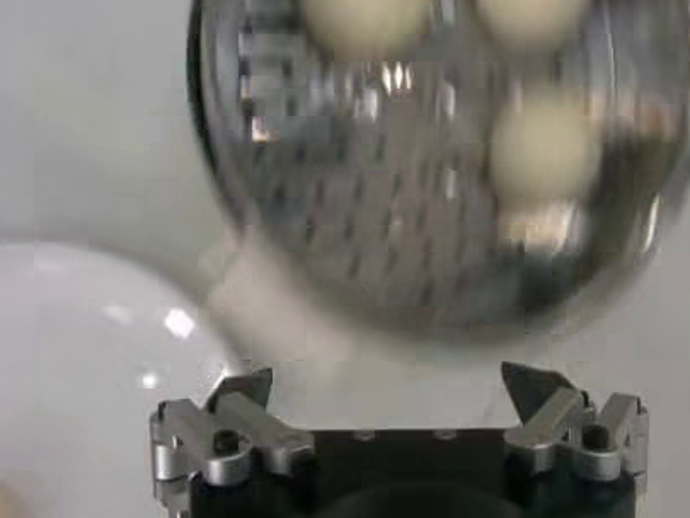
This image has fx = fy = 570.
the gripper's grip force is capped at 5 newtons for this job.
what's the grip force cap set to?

the grip force cap is 5 newtons.

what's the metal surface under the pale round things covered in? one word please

holes

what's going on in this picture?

a robot gripper is over a light surface, with a white dish on the left and a shiny round metal container holding pale round items at the top.

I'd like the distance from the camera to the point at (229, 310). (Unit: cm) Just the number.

47.2

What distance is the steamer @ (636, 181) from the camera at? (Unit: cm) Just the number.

34.2

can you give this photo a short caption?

gripper near a shiny metal steamer

